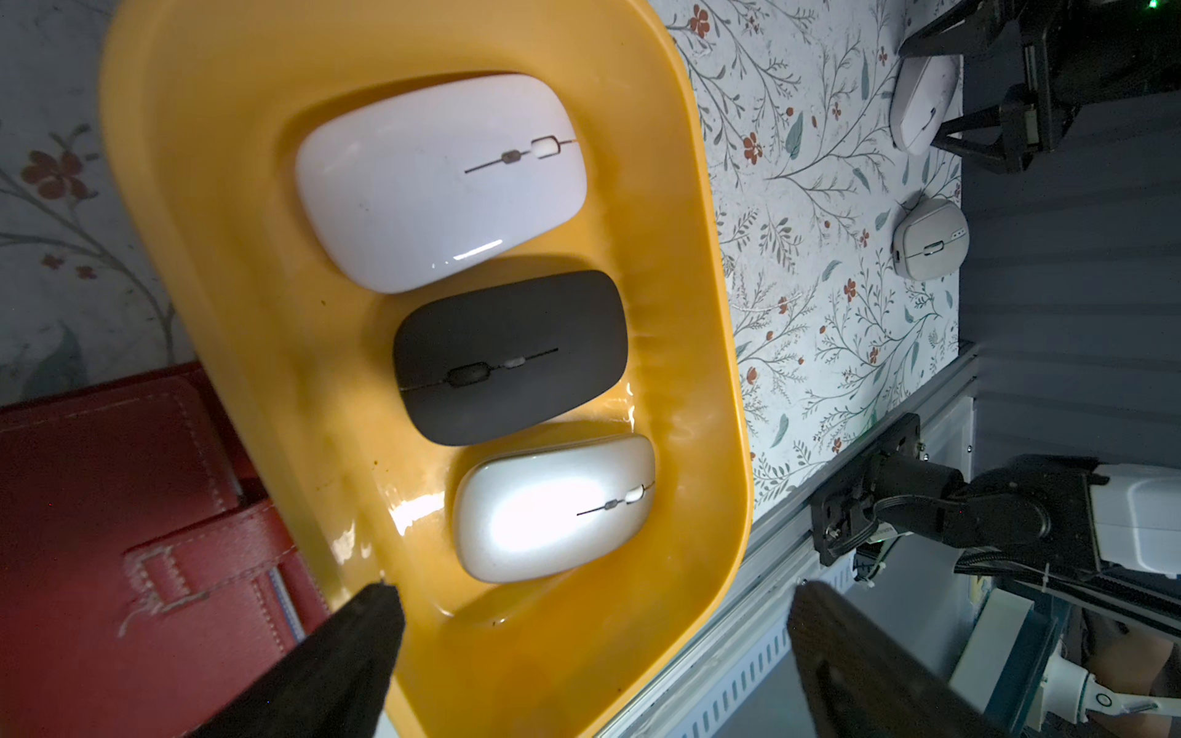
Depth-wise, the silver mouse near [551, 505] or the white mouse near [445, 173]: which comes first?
The white mouse

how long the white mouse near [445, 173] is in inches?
4.1 in

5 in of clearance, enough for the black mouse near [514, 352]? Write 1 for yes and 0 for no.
1

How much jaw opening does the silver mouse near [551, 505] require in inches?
2.2 in

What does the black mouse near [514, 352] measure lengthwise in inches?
4.1 in

